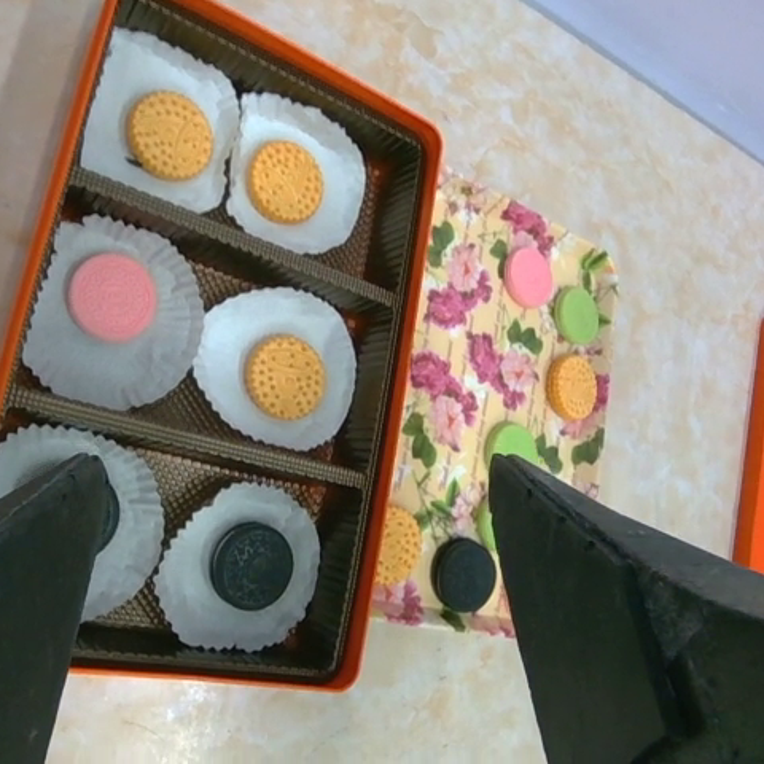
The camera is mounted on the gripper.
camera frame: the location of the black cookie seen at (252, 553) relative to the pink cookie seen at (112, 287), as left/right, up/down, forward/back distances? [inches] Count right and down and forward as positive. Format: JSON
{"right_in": 2.8, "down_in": 5.5, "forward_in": 0.7}
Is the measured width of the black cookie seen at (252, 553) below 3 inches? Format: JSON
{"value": true}
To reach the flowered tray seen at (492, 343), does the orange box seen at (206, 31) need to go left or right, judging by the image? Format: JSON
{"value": "right"}
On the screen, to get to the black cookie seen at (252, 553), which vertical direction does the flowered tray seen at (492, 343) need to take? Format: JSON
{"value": "down"}
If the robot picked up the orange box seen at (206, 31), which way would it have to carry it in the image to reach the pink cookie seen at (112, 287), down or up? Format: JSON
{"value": "down"}
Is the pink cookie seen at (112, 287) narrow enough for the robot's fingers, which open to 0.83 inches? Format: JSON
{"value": false}
